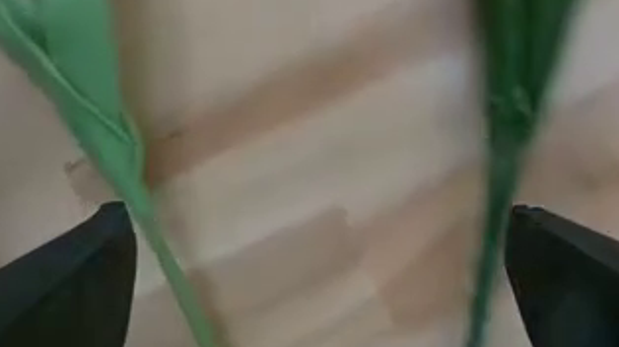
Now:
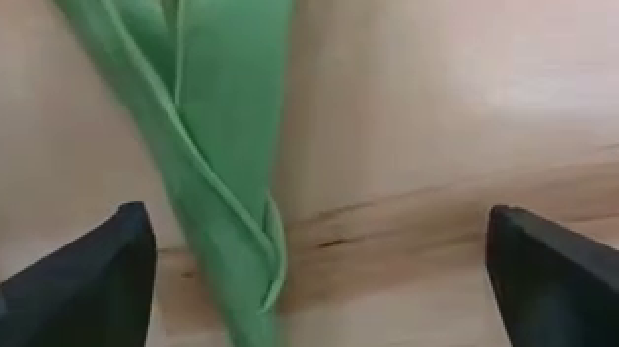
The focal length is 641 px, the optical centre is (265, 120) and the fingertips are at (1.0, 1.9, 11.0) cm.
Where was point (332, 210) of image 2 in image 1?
[170, 112]
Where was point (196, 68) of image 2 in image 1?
[58, 38]
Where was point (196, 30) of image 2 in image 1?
[54, 16]
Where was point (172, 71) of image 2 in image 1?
[46, 44]
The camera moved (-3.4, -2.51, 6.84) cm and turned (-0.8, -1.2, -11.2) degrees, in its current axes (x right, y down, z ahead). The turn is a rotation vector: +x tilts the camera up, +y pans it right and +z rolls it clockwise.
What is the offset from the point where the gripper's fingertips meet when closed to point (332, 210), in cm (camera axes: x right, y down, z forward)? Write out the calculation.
In image 1: (170, 112)
Lens distortion: small
Corrected for the turn = (170, 112) rotated by (0.8, 1.2, 11.2) degrees = (188, 86)
Disparity in x = 188 - 332 = -144 px
Pixels from centre = 188 - 265 = -77 px
Depth = (focal length * move right - pixels from centre * move ahead) / disparity = (641 * (-3.4) - (-77) * 6.84) / (-144) = (-2179.4 - (-526.68)) / (-144) = -1652.72 / (-144) = 11.5 cm
Right of the camera = (x - centre x) * depth / focal length = (332 - 265) * 11.5 / 641 = 1.2 cm
Down from the camera = (y - centre y) * depth / focal length = (210 - 120) * 11.5 / 641 = 1.6 cm
From the fingertips = (right, down, depth) - fingertips = (1.2, 1.6, 11.5) - (1.0, 1.9, 11.0) = (0.2, -0.3, 0.5) cm
Would the fingertips close on that exact spot? maybe
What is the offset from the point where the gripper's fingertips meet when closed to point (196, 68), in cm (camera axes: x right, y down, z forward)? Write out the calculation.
In image 1: (58, 38)
Lens distortion: small
Corrected for the turn = (58, 38) rotated by (0.8, 1.2, 11.2) degrees = (93, -8)
Disparity in x = 93 - 196 = -103 px
Pixels from centre = 93 - 265 = -172 px
Depth = (focal length * move right - pixels from centre * move ahead) / disparity = (641 * (-3.4) - (-172) * 6.84) / (-103) = (-2179.4 - (-1176.48)) / (-103) = -1002.92 / (-103) = 9.7 cm
Right of the camera = (x - centre x) * depth / focal length = (196 - 265) * 9.7 / 641 = -1.0 cm
Down from the camera = (y - centre y) * depth / focal length = (68 - 120) * 9.7 / 641 = -0.8 cm
From the fingertips = (right, down, depth) - fingertips = (-1.0, -0.8, 9.7) - (1.0, 1.9, 11.0) = (-2.0, -2.7, -1.3) cm
Would the fingertips close on that exact spot? no
